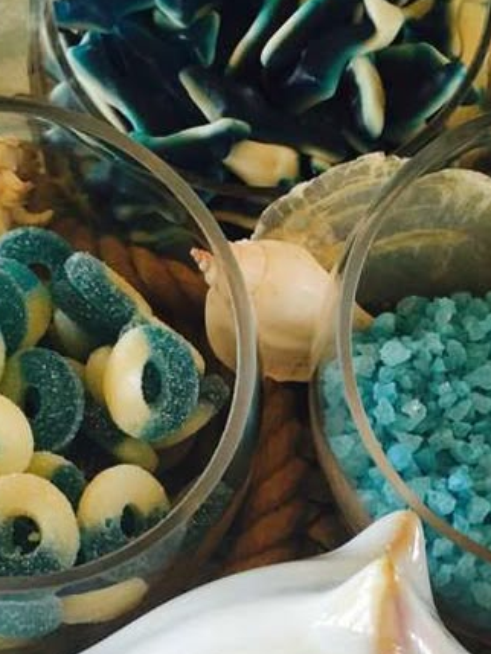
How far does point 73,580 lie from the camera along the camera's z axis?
0.36 meters

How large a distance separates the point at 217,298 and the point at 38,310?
0.19 ft

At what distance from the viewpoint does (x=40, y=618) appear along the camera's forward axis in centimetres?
37

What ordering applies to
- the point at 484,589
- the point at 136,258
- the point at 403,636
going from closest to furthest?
the point at 403,636, the point at 484,589, the point at 136,258

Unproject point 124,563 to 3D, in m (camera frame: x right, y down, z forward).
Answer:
(-0.03, 0.06, 0.36)

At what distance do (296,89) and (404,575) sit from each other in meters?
0.22

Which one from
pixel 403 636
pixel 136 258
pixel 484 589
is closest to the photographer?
pixel 403 636

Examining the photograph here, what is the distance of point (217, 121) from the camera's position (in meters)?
0.50

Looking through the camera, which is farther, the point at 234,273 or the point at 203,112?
the point at 203,112

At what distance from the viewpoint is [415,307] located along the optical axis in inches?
18.3

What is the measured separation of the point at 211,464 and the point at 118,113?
179mm

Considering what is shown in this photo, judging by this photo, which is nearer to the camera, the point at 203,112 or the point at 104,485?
the point at 104,485

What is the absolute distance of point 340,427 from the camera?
0.42 metres

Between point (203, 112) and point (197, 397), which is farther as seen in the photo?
point (203, 112)

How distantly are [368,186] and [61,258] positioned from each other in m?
0.12

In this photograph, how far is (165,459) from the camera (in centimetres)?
43

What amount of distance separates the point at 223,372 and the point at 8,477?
0.33ft

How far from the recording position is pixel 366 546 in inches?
13.9

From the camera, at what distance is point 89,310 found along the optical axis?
1.39 ft

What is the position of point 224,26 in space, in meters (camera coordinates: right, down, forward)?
(-0.01, -0.11, 0.52)

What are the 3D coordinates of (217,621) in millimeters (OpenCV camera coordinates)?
(-7, 74, 337)

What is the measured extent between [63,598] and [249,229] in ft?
0.65

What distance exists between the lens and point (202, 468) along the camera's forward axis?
43 centimetres
